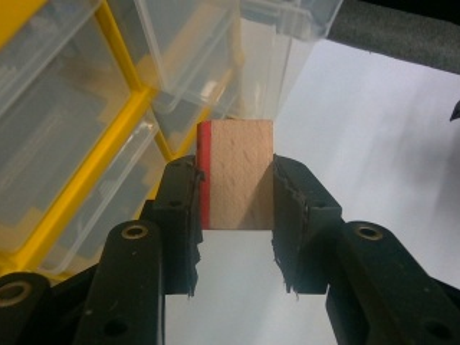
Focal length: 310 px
Prompt: How long is the wooden block, measured along its longest visible side?
1) 1.6 centimeters
2) 3.2 centimeters
3) 0.8 centimeters
4) 0.4 centimeters
Response: 2)

Prompt: I'm wondering whether the wooden block is less wide than 4.1 centimeters.
1) No
2) Yes
Response: 2)

Prompt: How far back from the lens is the wooden block?
1) 13.5 centimeters
2) 8.8 centimeters
Response: 2)

